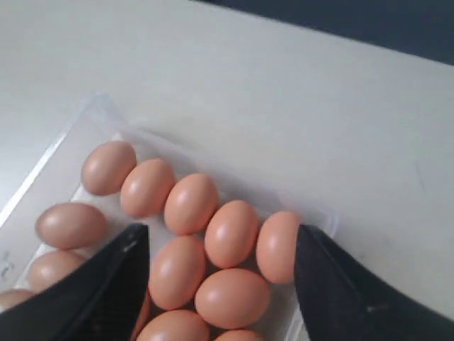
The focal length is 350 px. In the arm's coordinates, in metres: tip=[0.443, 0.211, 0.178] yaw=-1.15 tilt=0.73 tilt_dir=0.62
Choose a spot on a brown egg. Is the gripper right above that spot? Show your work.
Brown egg: at (232, 298)
Spot straight below the gripper: (255, 269)
Gap right in the picture ≈ -0.016 m
Gap up in the picture ≈ -0.020 m
Picture right, in the arm's axes = (cos(yaw), sin(yaw)) = (cos(-1.15), sin(-1.15)) = (0.408, -0.913)
Picture up, in the arm's axes = (-sin(yaw), cos(yaw)) = (0.913, 0.408)
Move = gap right × picture right + gap up × picture up = -0.016 × (0.408, -0.913) + (-0.020) × (0.913, 0.408) = (-0.025, 0.006) m
New position = tip + move = (0.443, 0.211) + (-0.025, 0.006) = (0.418, 0.217) m
Distance to move = √((-0.025)² + 0.006²) = 0.026 m
Lined up (within 0.02 m)? 0.026 ≥ 0.02, so no
